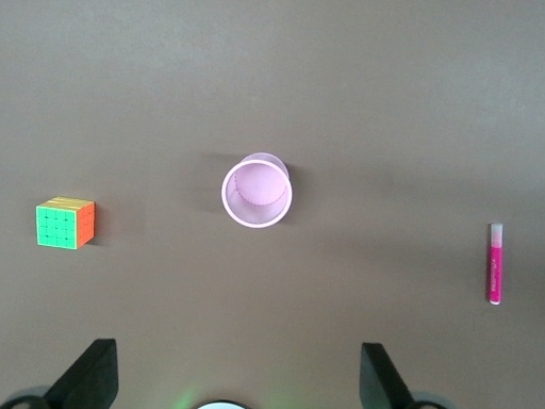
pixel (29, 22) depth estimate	22.8 inches
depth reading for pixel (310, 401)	28.2 inches
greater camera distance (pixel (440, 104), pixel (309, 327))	pixel (309, 327)
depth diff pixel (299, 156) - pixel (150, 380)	-4.0 inches
